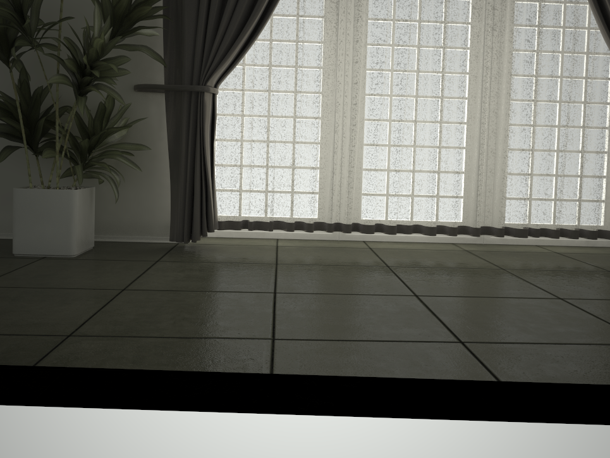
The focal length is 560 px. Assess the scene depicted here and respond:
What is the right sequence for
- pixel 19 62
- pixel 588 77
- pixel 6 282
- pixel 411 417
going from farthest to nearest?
1. pixel 588 77
2. pixel 19 62
3. pixel 6 282
4. pixel 411 417

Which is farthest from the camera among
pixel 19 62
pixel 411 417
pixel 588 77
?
pixel 588 77

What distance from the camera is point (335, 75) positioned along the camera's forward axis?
11.2 feet

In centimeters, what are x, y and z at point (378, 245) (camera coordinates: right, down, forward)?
(48, 10, 368)

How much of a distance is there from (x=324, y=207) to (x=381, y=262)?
2.05 feet

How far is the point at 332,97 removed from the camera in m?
3.44

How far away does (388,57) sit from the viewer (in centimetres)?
343

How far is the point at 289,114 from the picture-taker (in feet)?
11.3

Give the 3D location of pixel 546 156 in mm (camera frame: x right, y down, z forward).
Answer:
(1520, -455, 3486)

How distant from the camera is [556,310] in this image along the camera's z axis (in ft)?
7.16

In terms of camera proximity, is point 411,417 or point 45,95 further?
point 45,95

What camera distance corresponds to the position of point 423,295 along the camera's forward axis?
7.73 feet

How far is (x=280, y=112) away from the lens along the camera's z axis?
135 inches

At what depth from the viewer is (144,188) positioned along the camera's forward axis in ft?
11.4

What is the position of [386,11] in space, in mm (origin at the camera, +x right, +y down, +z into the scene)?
(499, -1329, 3314)

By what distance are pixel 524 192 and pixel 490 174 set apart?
229 millimetres

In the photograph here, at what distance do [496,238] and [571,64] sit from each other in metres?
1.23

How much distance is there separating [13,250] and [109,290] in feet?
3.18

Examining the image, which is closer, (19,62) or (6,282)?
(6,282)

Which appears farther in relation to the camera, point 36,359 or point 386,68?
point 386,68

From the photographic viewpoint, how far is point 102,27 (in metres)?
2.75

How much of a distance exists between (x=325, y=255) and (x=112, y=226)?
1.36m

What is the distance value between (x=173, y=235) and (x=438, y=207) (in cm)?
165
